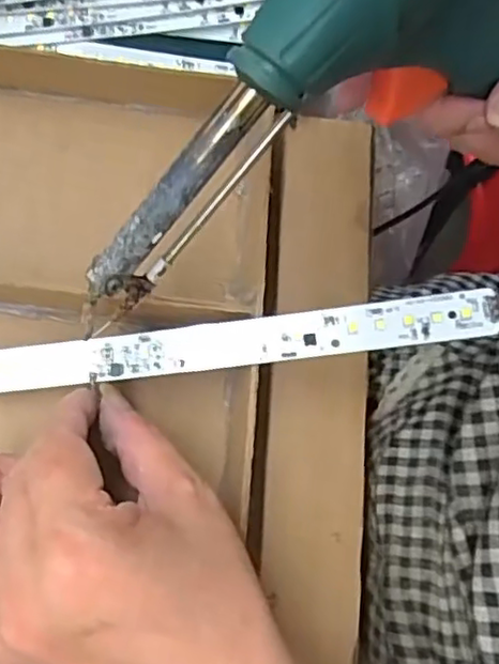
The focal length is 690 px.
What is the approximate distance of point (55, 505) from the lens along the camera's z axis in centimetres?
19.8

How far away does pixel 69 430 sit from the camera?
0.737ft

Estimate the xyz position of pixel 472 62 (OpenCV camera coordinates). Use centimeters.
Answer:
(7.2, -9.0, 23.5)

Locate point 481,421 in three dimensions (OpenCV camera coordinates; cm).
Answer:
(9.6, 3.7, 31.7)

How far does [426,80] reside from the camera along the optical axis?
0.787ft

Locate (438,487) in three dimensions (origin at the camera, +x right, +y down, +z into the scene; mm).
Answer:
(90, 75, 364)

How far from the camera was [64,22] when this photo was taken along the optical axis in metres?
0.315

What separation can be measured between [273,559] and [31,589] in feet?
0.399

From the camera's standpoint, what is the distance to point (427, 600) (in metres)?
0.344

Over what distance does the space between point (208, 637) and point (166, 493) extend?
0.154 ft

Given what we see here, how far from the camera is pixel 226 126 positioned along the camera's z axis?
207 millimetres

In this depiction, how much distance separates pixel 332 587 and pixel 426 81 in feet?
0.643

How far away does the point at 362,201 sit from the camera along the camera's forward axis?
32.9cm

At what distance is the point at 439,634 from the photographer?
1.114ft

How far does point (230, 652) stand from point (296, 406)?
0.370ft

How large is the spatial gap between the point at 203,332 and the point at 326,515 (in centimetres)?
9.3

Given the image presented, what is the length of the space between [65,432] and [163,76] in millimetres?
166

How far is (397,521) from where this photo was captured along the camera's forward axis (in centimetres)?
36.4
